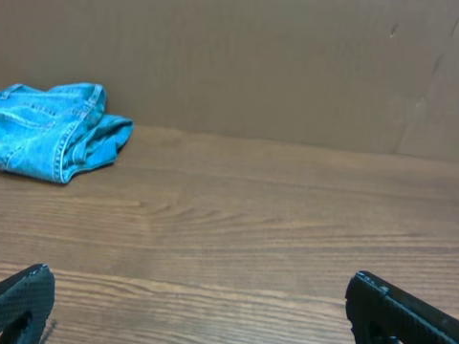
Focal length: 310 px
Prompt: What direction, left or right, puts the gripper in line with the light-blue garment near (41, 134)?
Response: Left

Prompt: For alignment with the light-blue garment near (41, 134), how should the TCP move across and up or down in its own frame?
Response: Left 23.1 centimetres, down 7.2 centimetres

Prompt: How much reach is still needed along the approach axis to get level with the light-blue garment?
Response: 34.9 centimetres

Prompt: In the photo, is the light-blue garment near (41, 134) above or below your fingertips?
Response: Above

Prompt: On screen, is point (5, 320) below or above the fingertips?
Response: Below

